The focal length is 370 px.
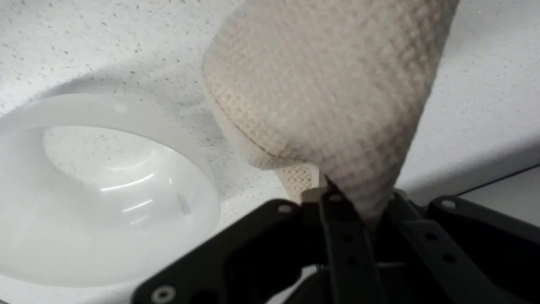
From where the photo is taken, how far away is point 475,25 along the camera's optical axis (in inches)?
13.77

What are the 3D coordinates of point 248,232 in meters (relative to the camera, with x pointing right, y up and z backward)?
(-0.006, -0.024, -0.108)

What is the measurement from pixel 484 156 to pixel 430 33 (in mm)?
464

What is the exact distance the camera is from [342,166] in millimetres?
125

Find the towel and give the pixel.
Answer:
[336,66]

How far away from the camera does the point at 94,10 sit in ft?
0.89

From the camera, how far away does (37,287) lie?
1.606ft

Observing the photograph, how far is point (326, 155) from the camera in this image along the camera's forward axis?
12.7cm

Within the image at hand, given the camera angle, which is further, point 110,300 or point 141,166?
point 110,300

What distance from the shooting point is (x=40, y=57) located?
0.935 ft

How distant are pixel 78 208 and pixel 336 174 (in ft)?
1.09

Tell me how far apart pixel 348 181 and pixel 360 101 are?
2.7cm

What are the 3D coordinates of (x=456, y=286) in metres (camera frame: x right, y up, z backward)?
(0.040, -0.029, -0.079)

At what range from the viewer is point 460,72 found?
15.30 inches

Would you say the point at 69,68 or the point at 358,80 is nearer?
the point at 358,80

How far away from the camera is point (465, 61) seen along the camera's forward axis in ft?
1.24

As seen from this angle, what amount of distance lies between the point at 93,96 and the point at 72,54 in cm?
4.7

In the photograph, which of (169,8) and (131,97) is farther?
(131,97)
